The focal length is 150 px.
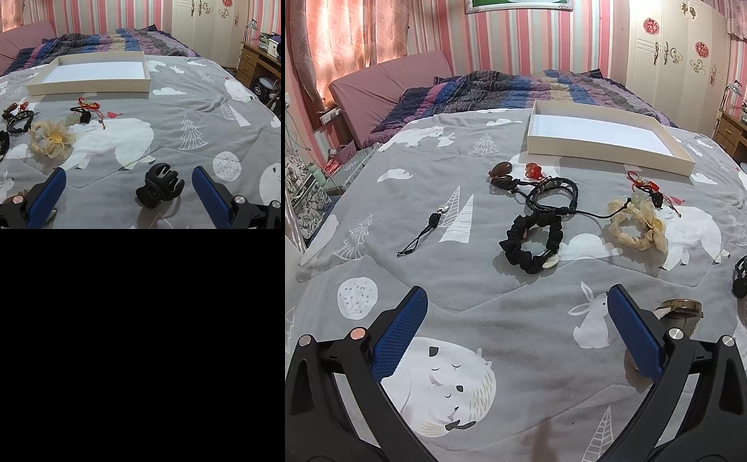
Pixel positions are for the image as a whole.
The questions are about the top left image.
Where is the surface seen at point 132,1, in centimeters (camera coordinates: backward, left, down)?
(-231.2, 9.0, -213.5)

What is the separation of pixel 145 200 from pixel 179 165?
7.5 cm

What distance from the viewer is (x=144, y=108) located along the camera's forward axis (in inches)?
12.24

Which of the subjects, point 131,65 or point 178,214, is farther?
point 131,65

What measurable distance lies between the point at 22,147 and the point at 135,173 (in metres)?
0.208

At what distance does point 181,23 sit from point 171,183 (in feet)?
8.541

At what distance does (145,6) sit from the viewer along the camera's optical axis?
240.8 centimetres

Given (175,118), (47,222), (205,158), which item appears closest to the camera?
(47,222)

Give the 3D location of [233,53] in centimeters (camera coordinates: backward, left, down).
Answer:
(-246.2, -185.6, -120.5)

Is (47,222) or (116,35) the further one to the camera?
(116,35)

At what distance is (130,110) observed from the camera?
11.96 inches

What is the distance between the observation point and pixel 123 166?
0.672 ft

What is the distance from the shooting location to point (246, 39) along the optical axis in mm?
2117

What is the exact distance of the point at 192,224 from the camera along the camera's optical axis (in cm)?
13.9

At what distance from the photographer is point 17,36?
1.393m

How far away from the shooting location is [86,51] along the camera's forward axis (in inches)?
56.24

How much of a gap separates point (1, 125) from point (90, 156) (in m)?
0.257

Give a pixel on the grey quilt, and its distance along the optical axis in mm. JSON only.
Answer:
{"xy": [214, 118], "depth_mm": 296}
